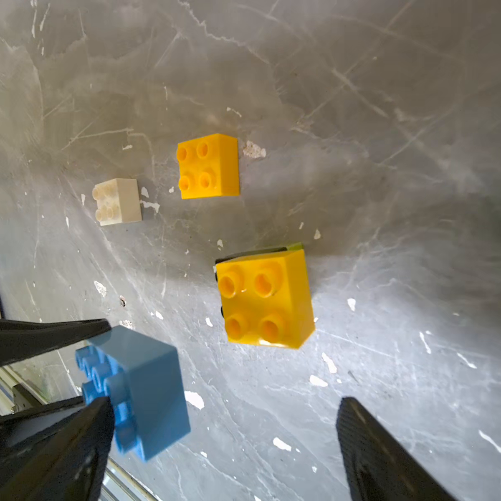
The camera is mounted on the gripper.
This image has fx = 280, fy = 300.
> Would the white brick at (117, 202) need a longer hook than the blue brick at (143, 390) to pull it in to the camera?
yes
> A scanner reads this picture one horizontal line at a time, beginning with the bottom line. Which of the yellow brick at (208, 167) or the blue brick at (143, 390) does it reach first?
the blue brick
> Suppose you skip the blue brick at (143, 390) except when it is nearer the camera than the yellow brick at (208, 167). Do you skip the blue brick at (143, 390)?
no
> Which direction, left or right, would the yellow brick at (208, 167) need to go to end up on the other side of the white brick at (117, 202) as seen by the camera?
left
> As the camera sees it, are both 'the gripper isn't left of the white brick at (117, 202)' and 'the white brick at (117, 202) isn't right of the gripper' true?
yes
